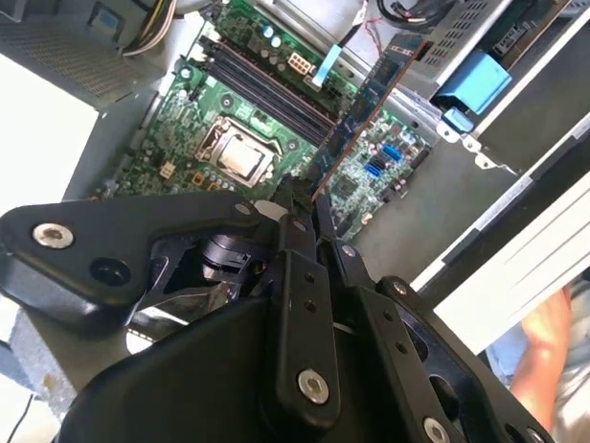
Tell me how far into the scene the spot at 17,216 sits, measured from the camera.
6.7 cm
how far away is the spot at 339,187 from the camera in this shot
40.0 cm
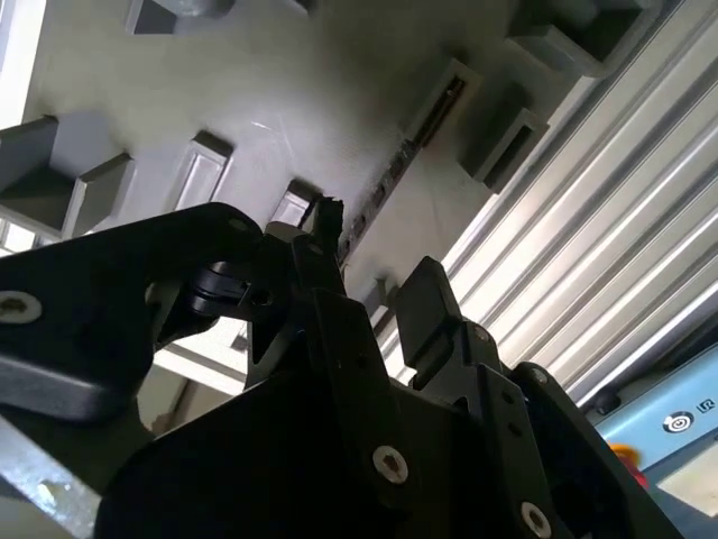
Tell me how far into the scene the spot at 268,28 sits, measured from the camera.
18.3 cm
how far away is the spot at 628,215 from the camera in this shot
23.5 cm
